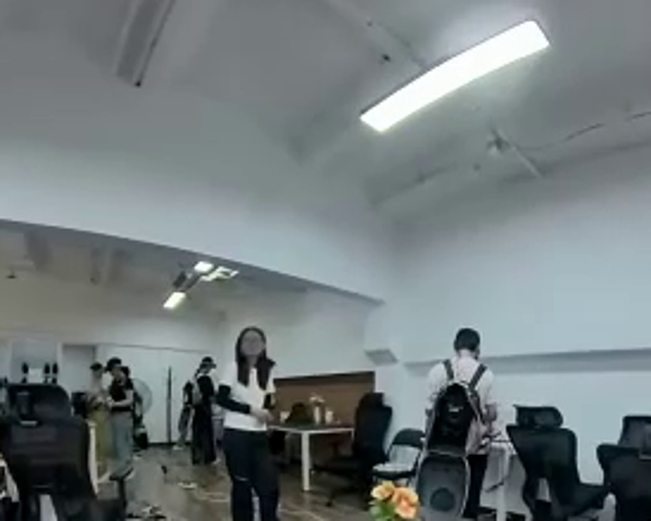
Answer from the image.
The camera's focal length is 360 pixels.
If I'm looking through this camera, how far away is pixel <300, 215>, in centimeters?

345.7 centimeters.

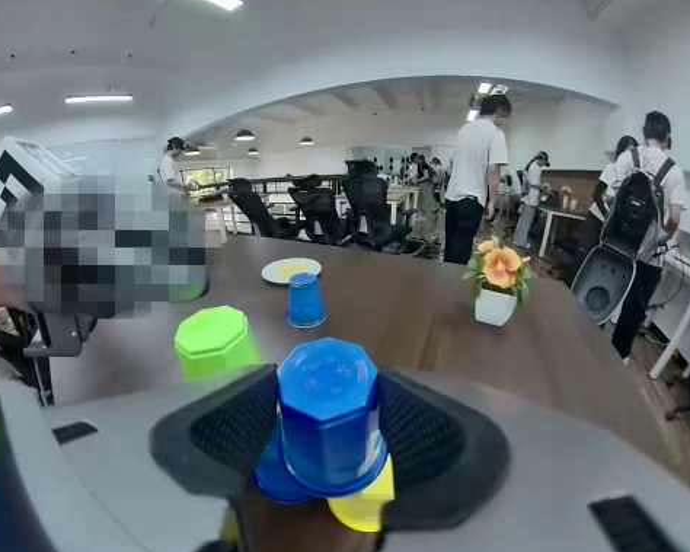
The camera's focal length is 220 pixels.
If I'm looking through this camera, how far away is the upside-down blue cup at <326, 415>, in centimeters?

9.4 centimeters.

